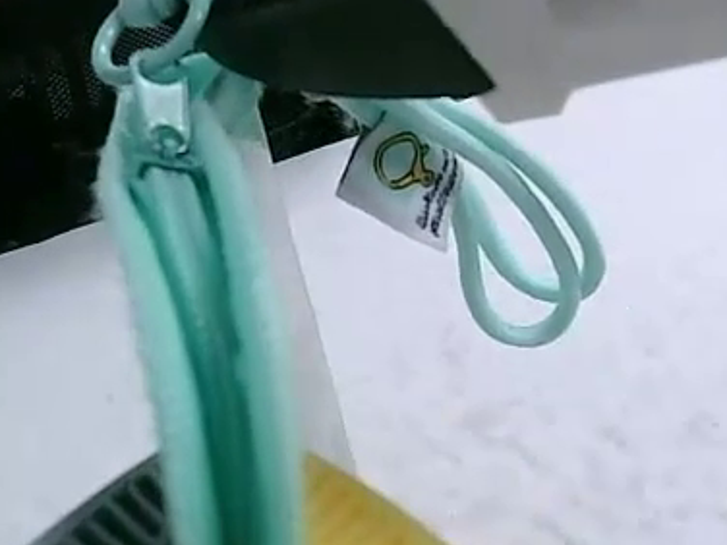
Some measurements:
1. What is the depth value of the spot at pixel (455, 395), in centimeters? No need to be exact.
~38 cm.
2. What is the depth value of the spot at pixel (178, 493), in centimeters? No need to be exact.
~11 cm.
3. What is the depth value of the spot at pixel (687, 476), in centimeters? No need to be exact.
~34 cm.
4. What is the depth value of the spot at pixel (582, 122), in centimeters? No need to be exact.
~58 cm.
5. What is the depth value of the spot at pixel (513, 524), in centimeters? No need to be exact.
~33 cm.
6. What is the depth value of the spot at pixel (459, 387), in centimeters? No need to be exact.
~39 cm.
